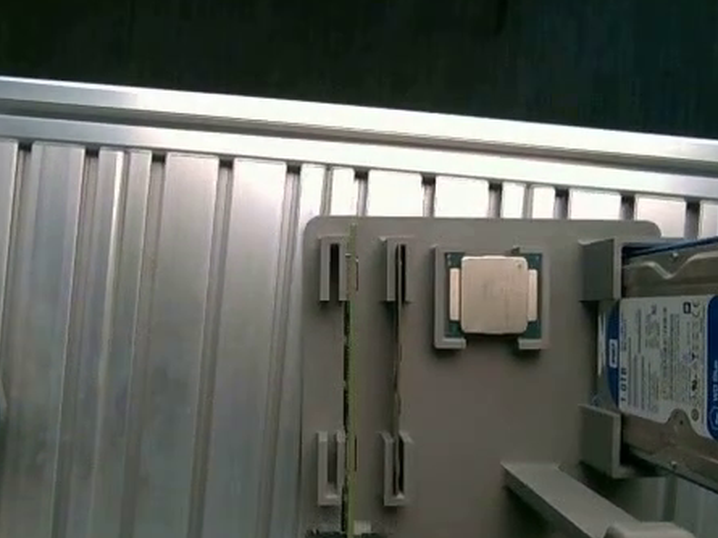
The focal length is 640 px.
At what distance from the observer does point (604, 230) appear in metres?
0.384

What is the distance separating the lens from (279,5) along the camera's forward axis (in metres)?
1.268

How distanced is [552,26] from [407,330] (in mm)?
1143

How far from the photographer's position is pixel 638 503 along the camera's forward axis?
37.6 centimetres

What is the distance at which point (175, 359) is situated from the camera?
36.1cm

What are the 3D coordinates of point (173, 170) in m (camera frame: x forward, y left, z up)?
(0.371, 0.109, 0.058)

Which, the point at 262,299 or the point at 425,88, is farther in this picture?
the point at 425,88

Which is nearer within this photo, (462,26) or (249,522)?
(249,522)

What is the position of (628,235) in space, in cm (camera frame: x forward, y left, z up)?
(38.4, -15.8, 1.9)

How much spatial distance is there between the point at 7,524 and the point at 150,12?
3.686 feet

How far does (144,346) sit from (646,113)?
1.243 meters

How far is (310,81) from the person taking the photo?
1.258 m

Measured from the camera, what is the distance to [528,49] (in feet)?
4.304

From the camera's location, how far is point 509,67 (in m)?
1.304

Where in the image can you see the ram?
[349, 396]

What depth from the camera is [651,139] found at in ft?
1.303

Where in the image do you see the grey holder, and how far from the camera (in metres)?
[481, 446], 0.367 metres

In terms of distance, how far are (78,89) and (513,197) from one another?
265 mm

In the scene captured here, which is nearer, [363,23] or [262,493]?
[262,493]
